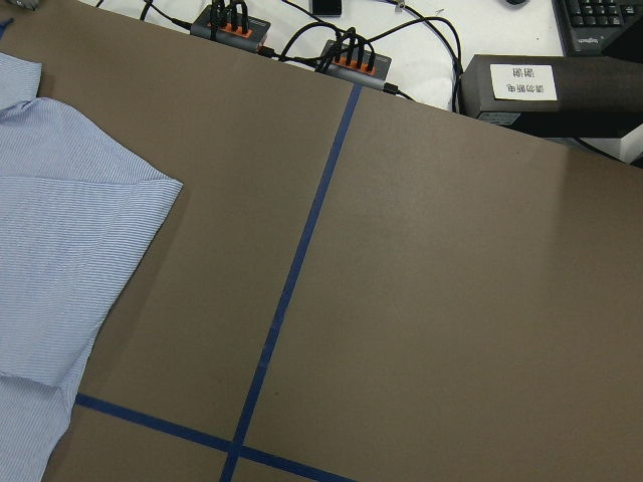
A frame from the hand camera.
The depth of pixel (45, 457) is 41.2 cm.
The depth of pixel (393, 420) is 43.9 cm.
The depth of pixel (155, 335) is 44.7 cm.
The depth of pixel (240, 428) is 42.9 cm.
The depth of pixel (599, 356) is 46.5 cm.
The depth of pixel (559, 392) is 45.5 cm.
